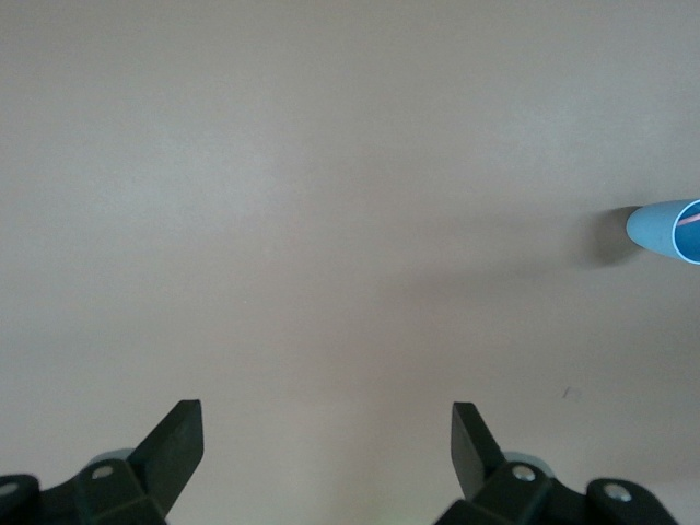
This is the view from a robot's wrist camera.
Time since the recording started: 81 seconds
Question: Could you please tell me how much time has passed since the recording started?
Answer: 81 seconds have passed since the recording started.

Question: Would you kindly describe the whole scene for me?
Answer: The photo looks down on a plain, pale grey surface that is mostly empty. A light blue cup with something thin and pinkish inside stands at the right edge, casting a soft shadow to its left. Two black gripper fingers reach in from the bottom corners.

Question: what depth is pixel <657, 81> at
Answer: Around 57 centimeters.

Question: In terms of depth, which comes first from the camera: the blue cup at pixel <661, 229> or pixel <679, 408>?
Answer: The nearer one is the blue cup at pixel <661, 229>.

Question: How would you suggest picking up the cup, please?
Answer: Grip its sides gently and keep it upright.

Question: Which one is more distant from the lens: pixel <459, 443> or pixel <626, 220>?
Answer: Pixel <626, 220> is the farther one.

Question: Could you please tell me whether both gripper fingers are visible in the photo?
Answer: Yes, both are visible.

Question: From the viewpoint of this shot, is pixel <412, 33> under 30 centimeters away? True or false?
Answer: false

